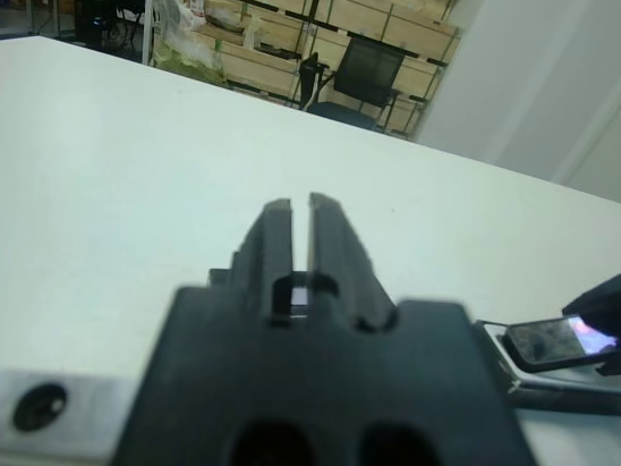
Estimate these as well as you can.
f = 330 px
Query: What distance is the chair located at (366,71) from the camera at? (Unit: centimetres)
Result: 241.9cm
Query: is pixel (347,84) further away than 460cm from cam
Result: No
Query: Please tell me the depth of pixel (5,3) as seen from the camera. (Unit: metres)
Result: 3.109m
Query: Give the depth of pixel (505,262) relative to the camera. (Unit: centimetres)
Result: 36.6cm
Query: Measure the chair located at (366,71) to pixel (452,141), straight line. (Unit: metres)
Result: 0.851m
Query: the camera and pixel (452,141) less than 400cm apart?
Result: Yes
